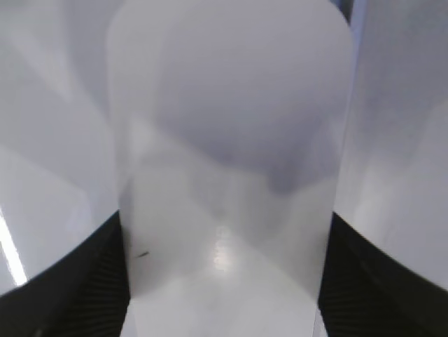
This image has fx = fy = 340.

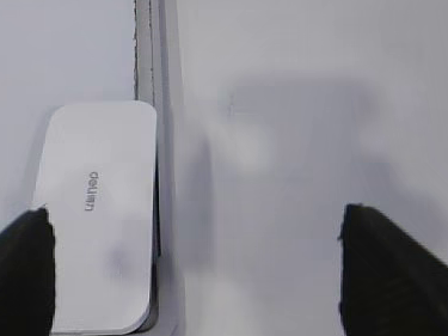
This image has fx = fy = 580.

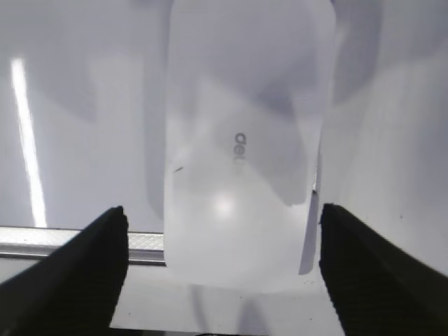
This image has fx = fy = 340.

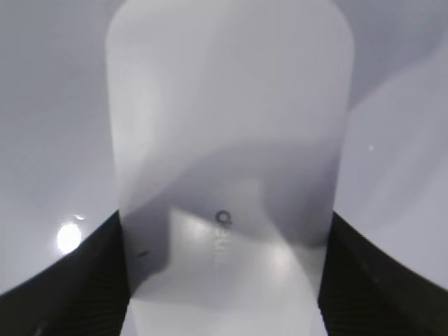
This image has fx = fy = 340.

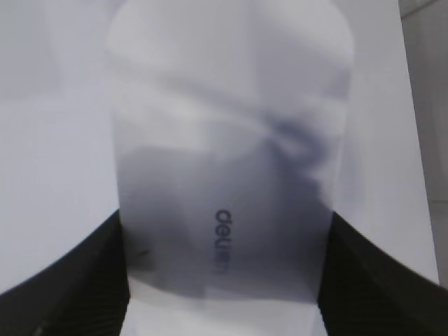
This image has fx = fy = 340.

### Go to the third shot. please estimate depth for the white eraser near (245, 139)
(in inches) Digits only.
5.3

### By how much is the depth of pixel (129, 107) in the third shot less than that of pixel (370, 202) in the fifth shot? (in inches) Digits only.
8.1

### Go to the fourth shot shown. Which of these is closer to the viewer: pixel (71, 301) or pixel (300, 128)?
pixel (71, 301)

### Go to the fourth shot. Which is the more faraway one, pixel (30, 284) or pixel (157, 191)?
pixel (157, 191)

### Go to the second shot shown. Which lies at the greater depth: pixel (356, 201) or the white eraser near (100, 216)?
pixel (356, 201)

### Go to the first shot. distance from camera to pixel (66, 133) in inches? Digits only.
5.0

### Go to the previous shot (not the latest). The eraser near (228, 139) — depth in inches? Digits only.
3.6

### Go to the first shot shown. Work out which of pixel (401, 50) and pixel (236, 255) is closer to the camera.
pixel (236, 255)

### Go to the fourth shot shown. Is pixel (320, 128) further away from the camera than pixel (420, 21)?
nope

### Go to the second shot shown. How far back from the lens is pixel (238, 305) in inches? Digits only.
12.3

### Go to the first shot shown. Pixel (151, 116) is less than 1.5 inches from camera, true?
nope

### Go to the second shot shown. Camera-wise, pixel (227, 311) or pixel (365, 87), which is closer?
pixel (227, 311)

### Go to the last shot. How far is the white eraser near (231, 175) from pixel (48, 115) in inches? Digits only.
9.7

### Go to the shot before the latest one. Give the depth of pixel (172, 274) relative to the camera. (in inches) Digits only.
4.2

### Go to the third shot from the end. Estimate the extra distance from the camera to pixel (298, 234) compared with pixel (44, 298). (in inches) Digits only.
3.1

